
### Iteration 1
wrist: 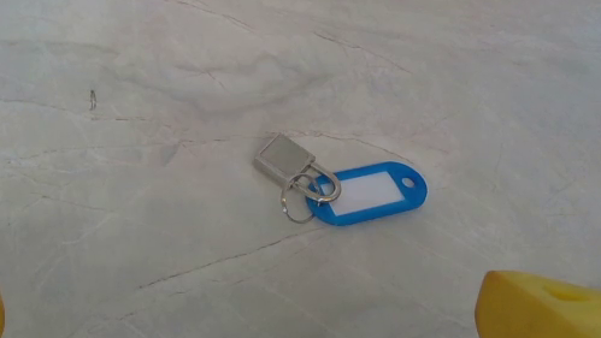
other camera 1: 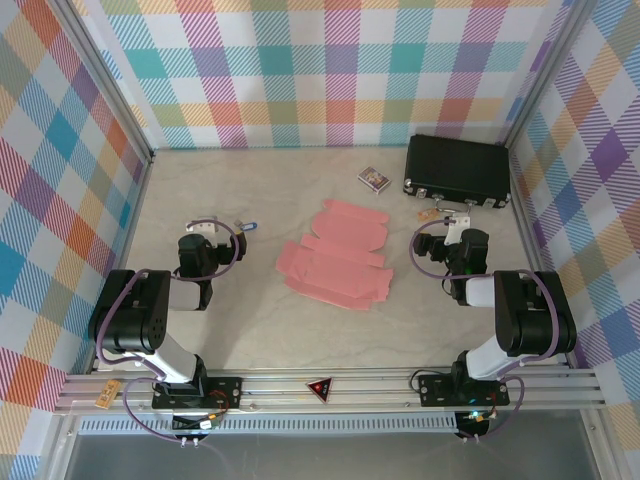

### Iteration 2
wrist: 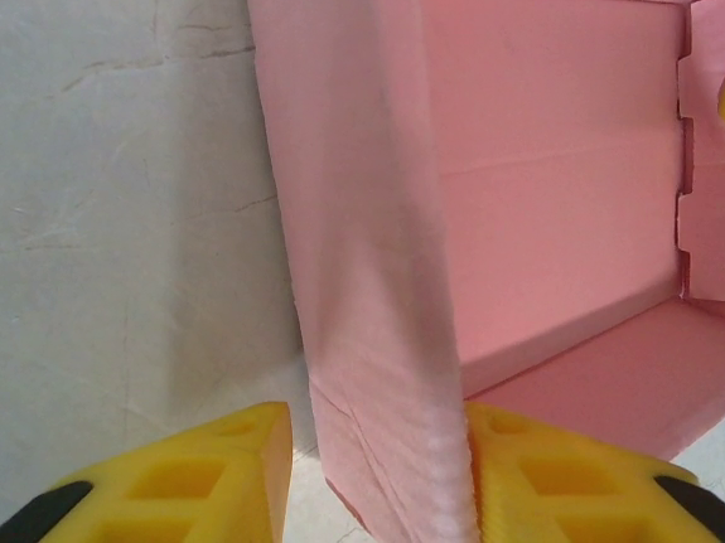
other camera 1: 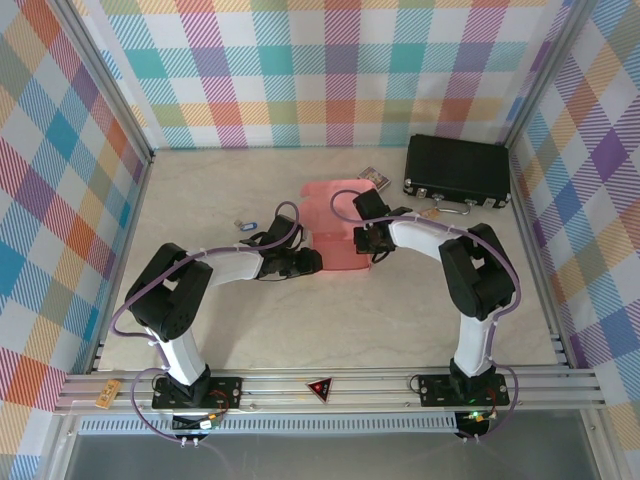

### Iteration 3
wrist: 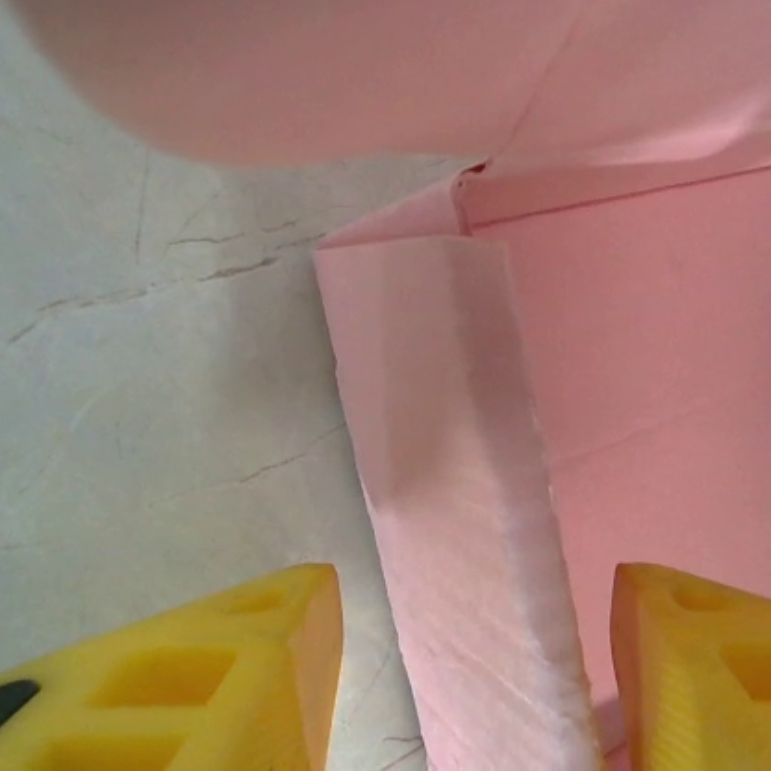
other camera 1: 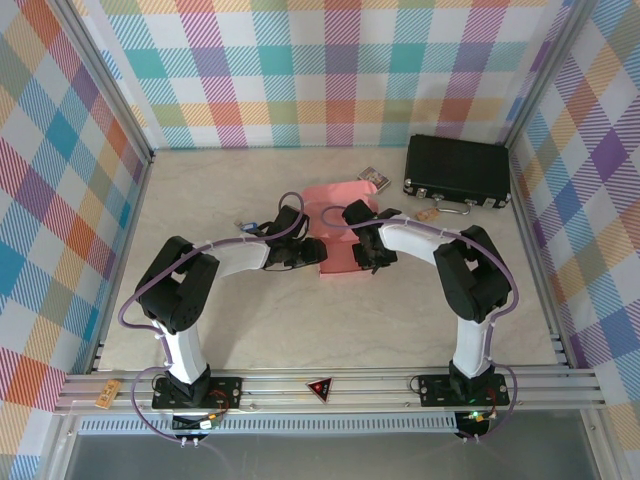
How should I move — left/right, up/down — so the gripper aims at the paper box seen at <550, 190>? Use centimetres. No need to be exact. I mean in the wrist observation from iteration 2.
5 cm to the right and 3 cm up in the gripper's own frame.
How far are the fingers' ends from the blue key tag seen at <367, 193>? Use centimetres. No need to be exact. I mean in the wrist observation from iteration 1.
It's 10 cm.
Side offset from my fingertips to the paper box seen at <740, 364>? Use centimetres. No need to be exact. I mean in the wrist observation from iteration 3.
Should be 5 cm to the right.
